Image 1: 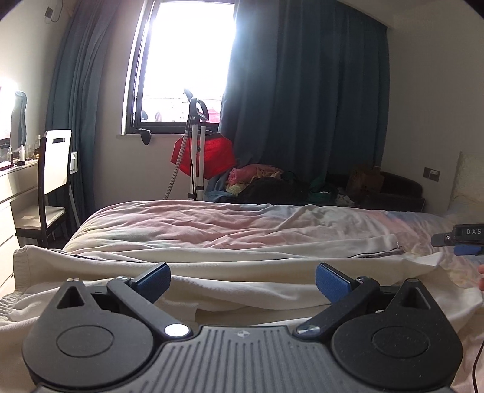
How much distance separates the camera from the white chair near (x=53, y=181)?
105.3 centimetres.

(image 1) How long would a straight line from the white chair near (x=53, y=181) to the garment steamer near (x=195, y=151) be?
97.1 centimetres.

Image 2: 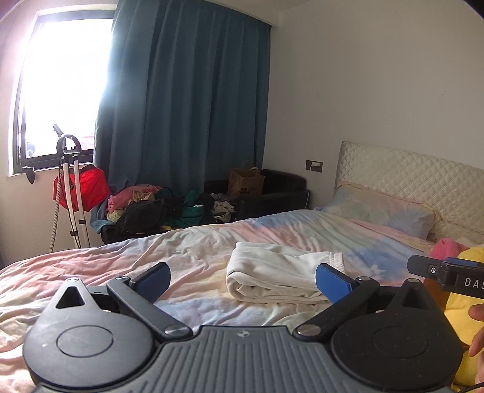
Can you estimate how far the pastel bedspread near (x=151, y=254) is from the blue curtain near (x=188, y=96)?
150.6 centimetres.

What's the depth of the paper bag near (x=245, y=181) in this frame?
196.1 centimetres.

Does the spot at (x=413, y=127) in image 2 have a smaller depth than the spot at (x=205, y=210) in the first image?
No.

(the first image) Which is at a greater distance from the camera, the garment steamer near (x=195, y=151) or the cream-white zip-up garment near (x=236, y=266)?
The garment steamer.

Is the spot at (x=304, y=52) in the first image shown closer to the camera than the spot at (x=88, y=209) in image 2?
No.

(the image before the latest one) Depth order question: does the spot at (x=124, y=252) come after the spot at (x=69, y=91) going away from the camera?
No.

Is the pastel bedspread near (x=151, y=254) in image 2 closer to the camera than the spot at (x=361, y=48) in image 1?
Yes.

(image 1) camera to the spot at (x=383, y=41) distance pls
149.7 centimetres.

